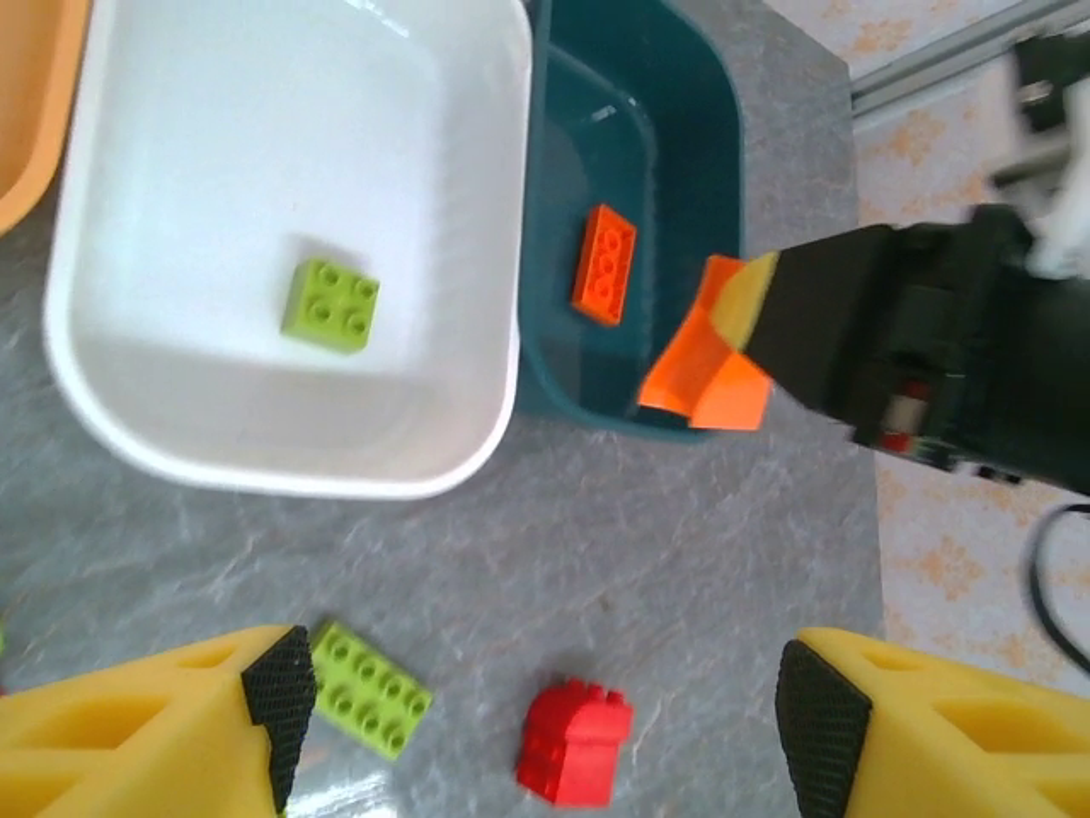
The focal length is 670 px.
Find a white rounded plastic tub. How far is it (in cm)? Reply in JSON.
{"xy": [220, 137], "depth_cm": 27.5}
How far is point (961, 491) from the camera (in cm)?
62.2
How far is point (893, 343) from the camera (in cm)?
17.5
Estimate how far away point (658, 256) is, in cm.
43.6
